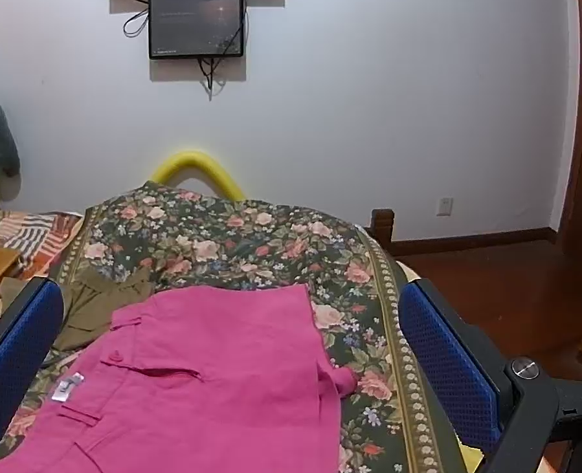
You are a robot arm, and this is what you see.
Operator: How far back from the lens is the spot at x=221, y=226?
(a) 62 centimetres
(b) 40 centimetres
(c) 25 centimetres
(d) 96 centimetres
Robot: (d) 96 centimetres
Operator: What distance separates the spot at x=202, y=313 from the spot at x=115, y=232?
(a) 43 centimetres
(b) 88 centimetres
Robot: (a) 43 centimetres
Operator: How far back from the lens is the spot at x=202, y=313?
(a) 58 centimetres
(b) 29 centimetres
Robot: (a) 58 centimetres
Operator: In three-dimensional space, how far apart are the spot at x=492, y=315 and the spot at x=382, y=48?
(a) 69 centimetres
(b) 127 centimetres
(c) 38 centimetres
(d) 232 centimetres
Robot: (b) 127 centimetres
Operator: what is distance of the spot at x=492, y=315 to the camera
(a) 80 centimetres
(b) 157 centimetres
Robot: (b) 157 centimetres
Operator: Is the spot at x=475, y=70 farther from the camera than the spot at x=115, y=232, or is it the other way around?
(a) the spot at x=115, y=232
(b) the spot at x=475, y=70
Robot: (b) the spot at x=475, y=70
